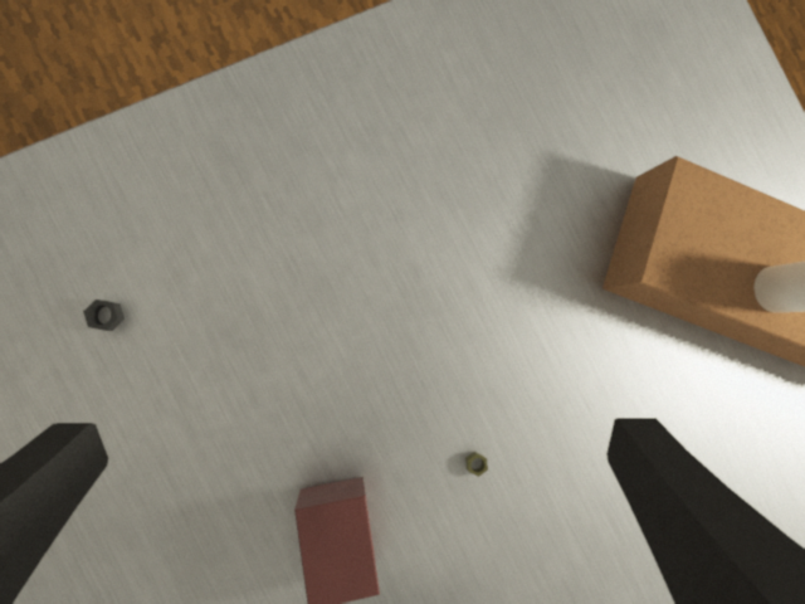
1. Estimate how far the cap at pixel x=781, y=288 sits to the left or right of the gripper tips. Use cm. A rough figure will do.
18 cm right
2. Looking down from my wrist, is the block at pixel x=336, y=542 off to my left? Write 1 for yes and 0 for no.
1
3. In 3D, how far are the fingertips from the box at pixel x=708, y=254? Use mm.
approximately 208 mm
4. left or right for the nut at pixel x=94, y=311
left
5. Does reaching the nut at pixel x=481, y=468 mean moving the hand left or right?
right
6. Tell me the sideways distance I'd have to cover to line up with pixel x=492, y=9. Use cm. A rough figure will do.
6 cm right
